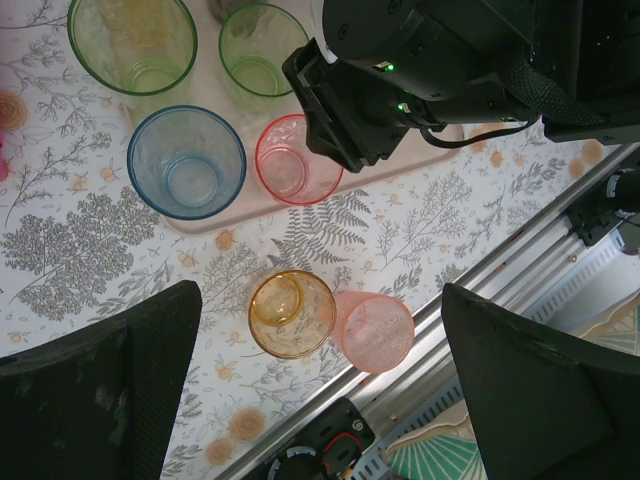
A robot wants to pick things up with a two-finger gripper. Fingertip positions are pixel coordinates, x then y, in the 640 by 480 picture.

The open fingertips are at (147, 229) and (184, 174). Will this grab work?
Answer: Yes

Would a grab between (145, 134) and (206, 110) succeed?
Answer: No

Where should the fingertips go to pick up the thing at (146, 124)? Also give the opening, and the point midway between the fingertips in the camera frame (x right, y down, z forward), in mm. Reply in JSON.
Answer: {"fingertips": [[128, 189], [245, 196]], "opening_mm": 90, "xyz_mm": [-101, -38, 313]}

